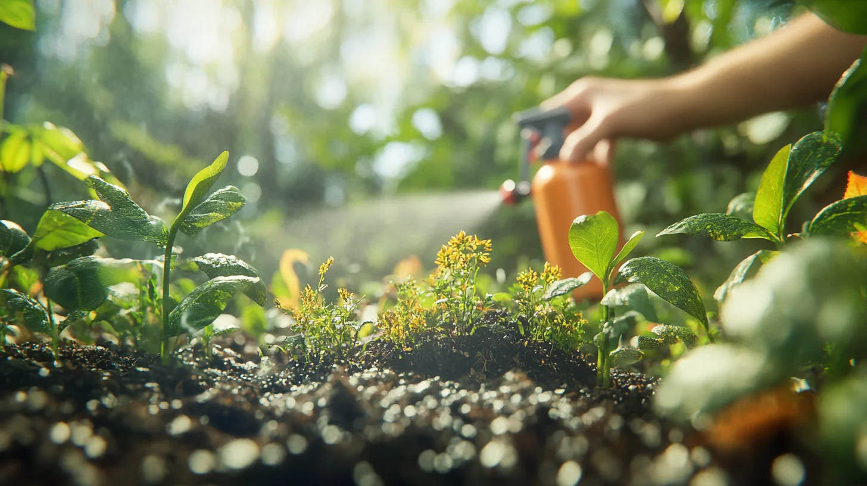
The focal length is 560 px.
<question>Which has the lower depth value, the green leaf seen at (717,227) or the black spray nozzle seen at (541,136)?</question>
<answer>green leaf</answer>
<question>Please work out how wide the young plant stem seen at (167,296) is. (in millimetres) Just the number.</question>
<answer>5</answer>
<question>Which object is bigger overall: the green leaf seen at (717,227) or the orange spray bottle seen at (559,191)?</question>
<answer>orange spray bottle</answer>
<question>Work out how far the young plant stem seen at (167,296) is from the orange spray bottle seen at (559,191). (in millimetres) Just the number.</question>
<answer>402</answer>
